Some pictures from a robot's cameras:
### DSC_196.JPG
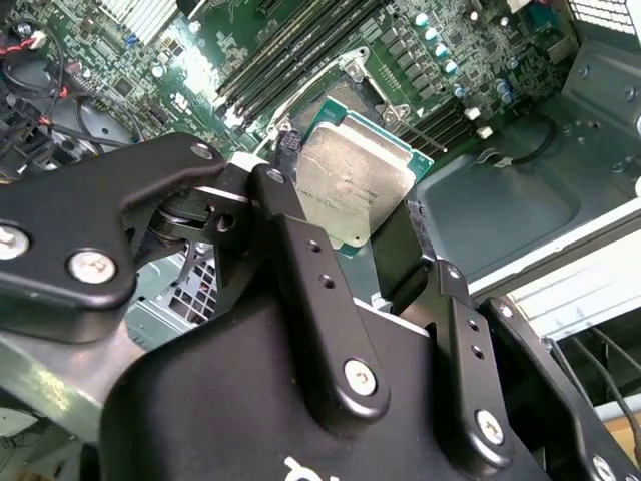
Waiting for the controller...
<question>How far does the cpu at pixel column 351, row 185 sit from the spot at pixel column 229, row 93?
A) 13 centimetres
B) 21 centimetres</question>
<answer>B)</answer>
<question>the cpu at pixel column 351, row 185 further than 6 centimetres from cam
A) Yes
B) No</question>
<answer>A)</answer>
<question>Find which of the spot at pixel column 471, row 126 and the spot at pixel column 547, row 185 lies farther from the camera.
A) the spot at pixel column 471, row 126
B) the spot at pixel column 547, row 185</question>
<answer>A)</answer>
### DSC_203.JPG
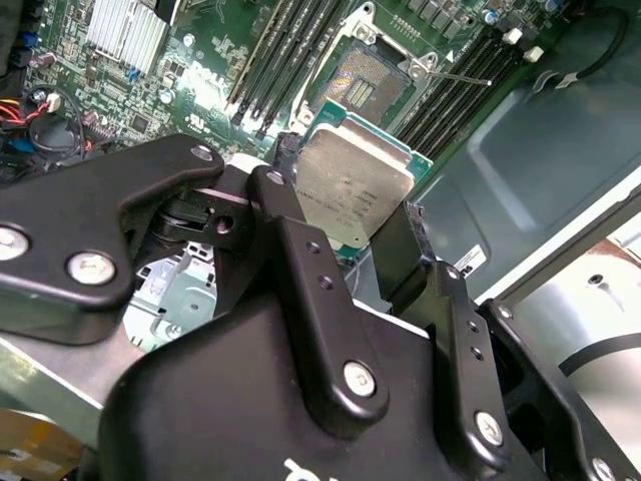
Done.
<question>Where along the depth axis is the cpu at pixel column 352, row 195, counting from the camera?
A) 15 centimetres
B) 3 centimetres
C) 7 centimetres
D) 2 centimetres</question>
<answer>A)</answer>
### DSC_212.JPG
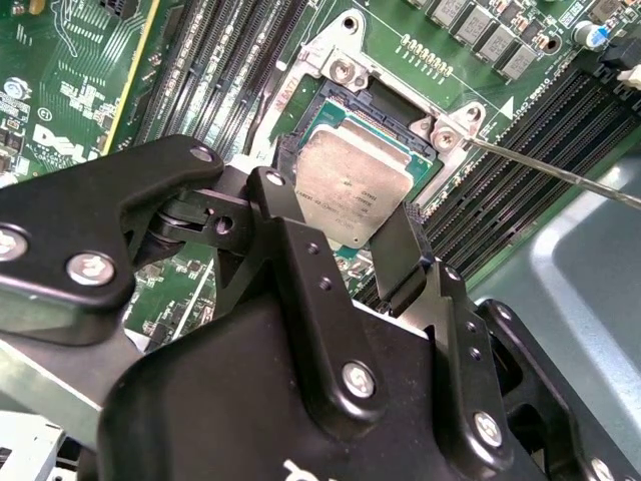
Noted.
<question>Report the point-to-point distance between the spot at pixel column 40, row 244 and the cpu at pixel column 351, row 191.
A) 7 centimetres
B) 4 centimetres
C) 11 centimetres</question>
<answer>C)</answer>
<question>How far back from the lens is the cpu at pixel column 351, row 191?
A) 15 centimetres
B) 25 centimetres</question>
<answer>A)</answer>
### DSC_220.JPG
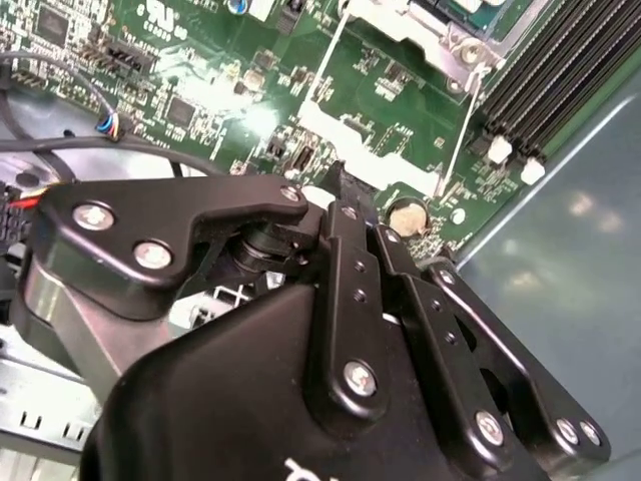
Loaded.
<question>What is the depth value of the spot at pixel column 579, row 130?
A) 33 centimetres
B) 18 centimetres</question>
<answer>B)</answer>
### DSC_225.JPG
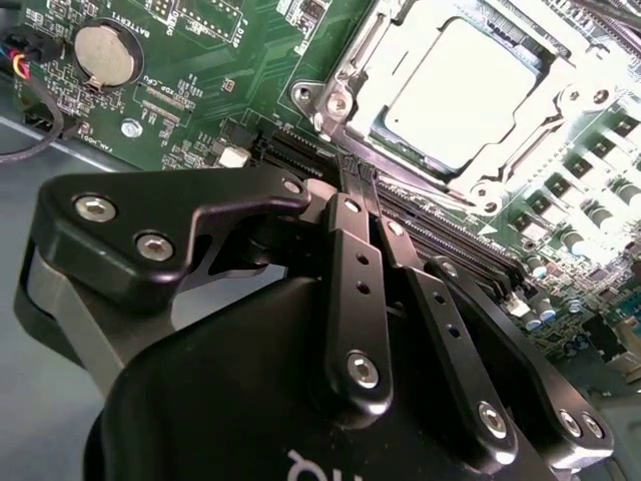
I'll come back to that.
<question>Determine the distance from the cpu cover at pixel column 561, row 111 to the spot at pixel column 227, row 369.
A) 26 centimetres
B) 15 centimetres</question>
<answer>B)</answer>
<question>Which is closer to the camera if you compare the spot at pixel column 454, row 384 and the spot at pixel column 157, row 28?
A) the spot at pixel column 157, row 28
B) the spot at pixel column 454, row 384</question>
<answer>B)</answer>
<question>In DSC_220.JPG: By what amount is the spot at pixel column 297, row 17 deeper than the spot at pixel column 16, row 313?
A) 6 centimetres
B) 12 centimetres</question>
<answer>A)</answer>
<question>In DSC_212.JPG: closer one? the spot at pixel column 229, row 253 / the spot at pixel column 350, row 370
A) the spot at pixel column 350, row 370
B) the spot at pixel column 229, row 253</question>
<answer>A)</answer>
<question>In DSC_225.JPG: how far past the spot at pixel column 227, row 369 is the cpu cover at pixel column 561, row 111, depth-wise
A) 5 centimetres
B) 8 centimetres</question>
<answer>B)</answer>
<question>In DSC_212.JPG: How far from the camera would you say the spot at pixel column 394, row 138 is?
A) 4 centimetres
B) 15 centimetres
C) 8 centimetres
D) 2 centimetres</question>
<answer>B)</answer>
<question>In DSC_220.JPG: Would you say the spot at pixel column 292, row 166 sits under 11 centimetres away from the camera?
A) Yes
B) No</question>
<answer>B)</answer>
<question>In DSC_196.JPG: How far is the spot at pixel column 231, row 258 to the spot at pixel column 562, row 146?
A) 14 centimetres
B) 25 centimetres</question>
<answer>B)</answer>
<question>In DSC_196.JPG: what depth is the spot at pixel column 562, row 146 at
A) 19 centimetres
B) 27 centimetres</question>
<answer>B)</answer>
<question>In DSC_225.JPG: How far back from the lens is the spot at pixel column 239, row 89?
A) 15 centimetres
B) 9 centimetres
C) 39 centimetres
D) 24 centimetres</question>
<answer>A)</answer>
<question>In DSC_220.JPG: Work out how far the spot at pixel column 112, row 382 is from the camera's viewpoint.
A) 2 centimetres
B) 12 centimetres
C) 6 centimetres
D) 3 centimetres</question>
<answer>C)</answer>
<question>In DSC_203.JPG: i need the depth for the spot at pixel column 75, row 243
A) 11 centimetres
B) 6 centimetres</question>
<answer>B)</answer>
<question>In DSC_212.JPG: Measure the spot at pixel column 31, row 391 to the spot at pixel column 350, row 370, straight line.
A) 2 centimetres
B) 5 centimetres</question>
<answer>B)</answer>
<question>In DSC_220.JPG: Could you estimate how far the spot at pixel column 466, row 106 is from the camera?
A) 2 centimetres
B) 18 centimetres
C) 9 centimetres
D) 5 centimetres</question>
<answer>B)</answer>
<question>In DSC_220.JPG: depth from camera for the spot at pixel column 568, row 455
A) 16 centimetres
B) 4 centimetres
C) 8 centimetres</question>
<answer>C)</answer>
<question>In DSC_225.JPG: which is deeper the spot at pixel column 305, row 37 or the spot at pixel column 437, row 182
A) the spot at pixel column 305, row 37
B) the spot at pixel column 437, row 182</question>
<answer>B)</answer>
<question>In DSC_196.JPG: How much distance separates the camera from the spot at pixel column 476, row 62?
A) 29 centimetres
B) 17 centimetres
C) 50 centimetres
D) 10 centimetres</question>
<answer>A)</answer>
